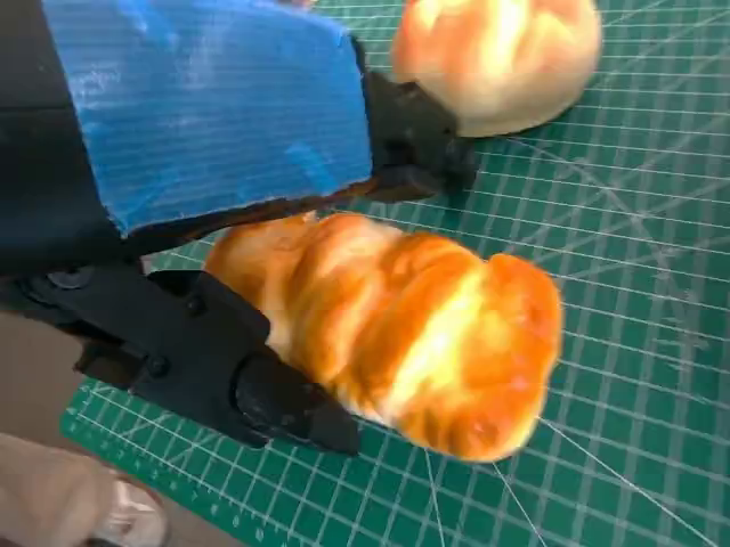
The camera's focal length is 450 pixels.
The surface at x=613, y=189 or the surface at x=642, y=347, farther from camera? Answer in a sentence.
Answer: Of the two, the surface at x=613, y=189 and the surface at x=642, y=347, the farther is the surface at x=613, y=189.
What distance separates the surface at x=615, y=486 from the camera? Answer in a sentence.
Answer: The camera's distance to the surface at x=615, y=486 comes out to 12.8 centimeters.
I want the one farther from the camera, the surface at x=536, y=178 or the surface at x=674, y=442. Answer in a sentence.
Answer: Depth comparison of the surface at x=536, y=178 and the surface at x=674, y=442: the farther is the surface at x=536, y=178.
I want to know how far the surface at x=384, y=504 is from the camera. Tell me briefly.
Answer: The surface at x=384, y=504 sits 14.8 centimeters from the camera.
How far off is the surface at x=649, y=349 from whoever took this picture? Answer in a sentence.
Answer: Relative to the camera, the surface at x=649, y=349 sits at a depth of 14.0 centimeters.
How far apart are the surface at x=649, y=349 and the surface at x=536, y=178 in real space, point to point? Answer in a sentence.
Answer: A string stretched from the surface at x=649, y=349 to the surface at x=536, y=178 would measure 7.5 centimeters.
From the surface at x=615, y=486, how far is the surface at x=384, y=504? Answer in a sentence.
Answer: The real-world distance between the surface at x=615, y=486 and the surface at x=384, y=504 is approximately 7.0 centimeters.
